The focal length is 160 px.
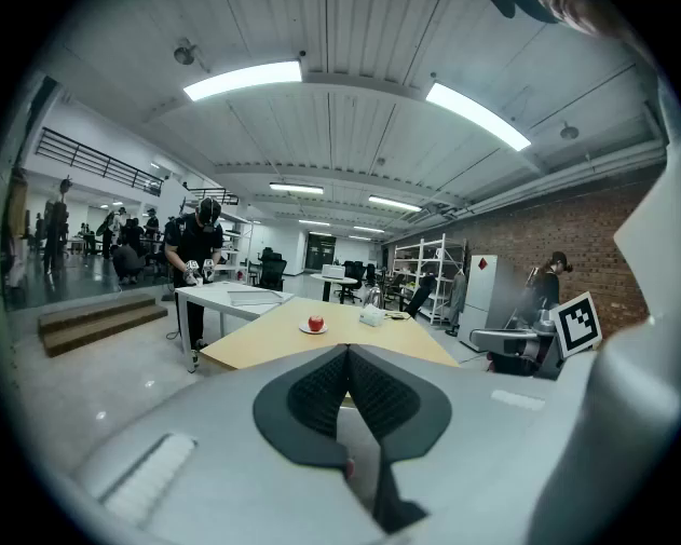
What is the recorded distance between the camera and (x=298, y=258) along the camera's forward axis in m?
5.89

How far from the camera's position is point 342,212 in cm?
528.3

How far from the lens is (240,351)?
521mm

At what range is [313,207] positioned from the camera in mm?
5121

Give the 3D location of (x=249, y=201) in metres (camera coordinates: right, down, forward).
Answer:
(-2.831, -2.199, 4.459)

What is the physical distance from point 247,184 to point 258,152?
174.2 centimetres

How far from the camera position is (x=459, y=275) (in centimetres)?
265.6

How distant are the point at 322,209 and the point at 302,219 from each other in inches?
30.93

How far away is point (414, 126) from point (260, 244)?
19.382ft

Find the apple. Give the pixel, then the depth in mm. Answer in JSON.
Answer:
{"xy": [316, 323], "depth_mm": 774}

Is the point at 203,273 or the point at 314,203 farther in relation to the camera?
the point at 314,203

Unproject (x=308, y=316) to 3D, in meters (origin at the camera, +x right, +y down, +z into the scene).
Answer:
(-0.203, 0.278, 0.994)

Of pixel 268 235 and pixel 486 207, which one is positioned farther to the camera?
pixel 268 235

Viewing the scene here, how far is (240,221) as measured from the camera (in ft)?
12.71

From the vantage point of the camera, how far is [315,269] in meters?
6.21

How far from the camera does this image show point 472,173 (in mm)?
1984

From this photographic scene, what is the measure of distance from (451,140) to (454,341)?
3.10 m
